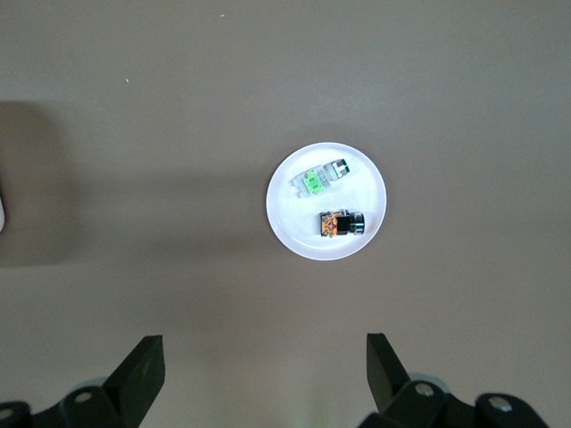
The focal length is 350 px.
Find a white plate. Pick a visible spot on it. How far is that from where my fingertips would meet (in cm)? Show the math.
Where the fingertips would meet: pixel (264, 341), depth ≈ 16.4 cm
White plate: pixel (359, 192), depth ≈ 53.8 cm
Ahead = object depth - fingertip depth = 53.8 - 16.4 = 37.4 cm
Right of the fingertips ≈ 12.4 cm
Down from the fingertips ≈ -9.6 cm
Total distance = sqrt(ahead^2 + right^2 + down^2) = sqrt(37.4^2 + 12.4^2 + (-9.6)^2) = 40.6 cm
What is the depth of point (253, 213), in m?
0.549
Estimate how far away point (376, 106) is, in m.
0.514
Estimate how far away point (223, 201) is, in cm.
54.4
